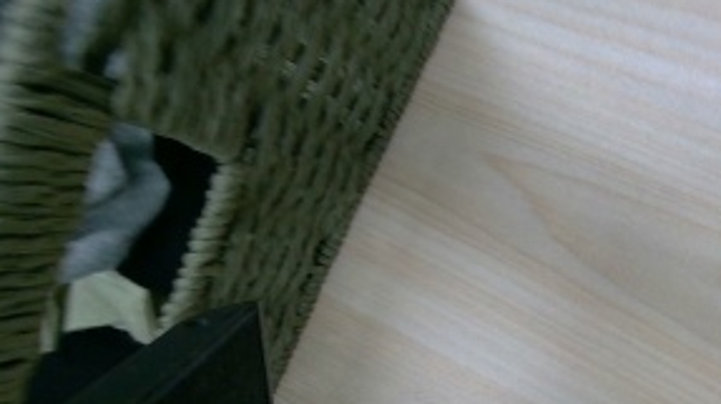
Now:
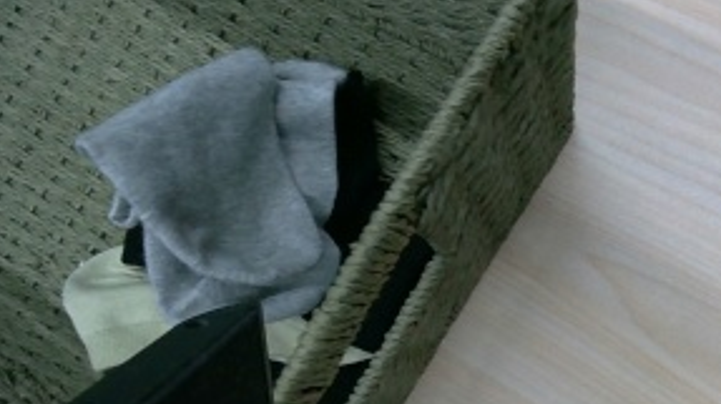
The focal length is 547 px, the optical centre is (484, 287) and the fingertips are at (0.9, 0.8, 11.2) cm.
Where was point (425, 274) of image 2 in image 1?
[213, 194]
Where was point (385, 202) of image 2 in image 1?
out of view
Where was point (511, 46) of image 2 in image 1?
out of view
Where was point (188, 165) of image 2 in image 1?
out of view
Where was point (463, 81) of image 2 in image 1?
out of view
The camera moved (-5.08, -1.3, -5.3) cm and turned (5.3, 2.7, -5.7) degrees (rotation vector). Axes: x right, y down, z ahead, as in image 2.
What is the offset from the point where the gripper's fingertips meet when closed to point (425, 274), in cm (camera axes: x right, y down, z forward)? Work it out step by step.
Match in image 1: (213, 194)
Lens distortion: small
Corrected for the turn = (213, 194) rotated by (-5.3, -2.7, 5.7) degrees = (192, 216)
Parallax in x = 192 - 425 = -233 px
Pixels from centre = 192 - 484 = -292 px
Depth = (focal length · move right - pixels from centre · move ahead) / parallax = (547 · (-5.08) - (-292) · (-5.3)) / (-233) = (-2778.76 - 1547.6) / (-233) = -4326.36 / (-233) = 18.6 cm
Right of the camera = (x - centre x) · depth / focal length = (425 - 484) · 18.6 / 547 = -2.0 cm
Down from the camera = (y - centre y) · depth / focal length = (274 - 287) · 18.6 / 547 = -0.4 cm
From the fingertips = (right, down, depth) - fingertips = (-2.0, -0.4, 18.6) - (0.9, 0.8, 11.2) = (-2.9, -1.2, 7.4) cm
If I closed now, would that point be between the fingertips? no
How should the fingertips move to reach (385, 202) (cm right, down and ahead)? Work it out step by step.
Match in image 1: out of view, so can't triangulate
Depth by eye ≈ 13.6 cm
Right of the camera = (x - centre x) · depth / focal length = (385 - 484) · 13.6 / 547 = -2.5 cm
Down from the camera = (y - centre y) · depth / focal length = (202 - 287) · 13.6 / 547 = -2.1 cm
From the fingertips = (right, down, depth) - fingertips = (-2.5, -2.1, 13.6) - (0.9, 0.8, 11.2) = (-3.4, -2.9, 2.4) cm
If I closed now, would that point be between the fingertips? no
